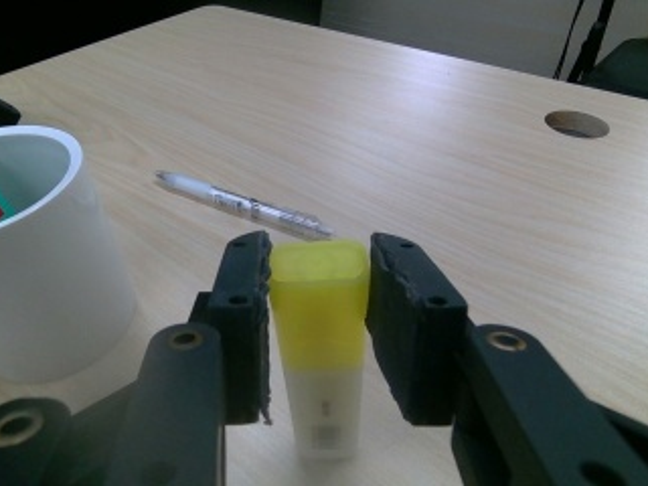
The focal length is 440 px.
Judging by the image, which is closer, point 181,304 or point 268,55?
point 181,304

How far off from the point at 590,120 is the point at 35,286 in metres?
0.45

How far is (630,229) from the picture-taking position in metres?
0.30

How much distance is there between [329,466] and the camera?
18.4cm

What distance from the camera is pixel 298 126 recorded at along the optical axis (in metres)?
0.40

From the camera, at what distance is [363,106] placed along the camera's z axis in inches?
16.75

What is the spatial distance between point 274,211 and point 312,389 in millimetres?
176

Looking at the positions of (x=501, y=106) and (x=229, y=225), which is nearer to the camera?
(x=229, y=225)

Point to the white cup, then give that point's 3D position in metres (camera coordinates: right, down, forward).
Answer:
(5, 264), at (-0.120, 0.008, 0.154)

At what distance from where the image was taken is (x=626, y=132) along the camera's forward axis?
0.40 meters

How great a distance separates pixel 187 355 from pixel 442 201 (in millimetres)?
279

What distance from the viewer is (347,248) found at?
0.10m

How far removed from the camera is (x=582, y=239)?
0.29 m

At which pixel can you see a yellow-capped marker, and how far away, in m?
(318, 335), 0.106 m

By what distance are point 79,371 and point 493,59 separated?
173.3 centimetres

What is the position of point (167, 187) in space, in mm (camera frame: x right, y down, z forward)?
(-119, -42, 323)

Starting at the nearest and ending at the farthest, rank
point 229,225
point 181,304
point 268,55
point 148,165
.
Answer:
1. point 181,304
2. point 229,225
3. point 148,165
4. point 268,55

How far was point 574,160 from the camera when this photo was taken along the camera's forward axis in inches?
14.26

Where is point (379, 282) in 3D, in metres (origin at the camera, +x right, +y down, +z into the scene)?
(0.011, 0.008, 0.093)
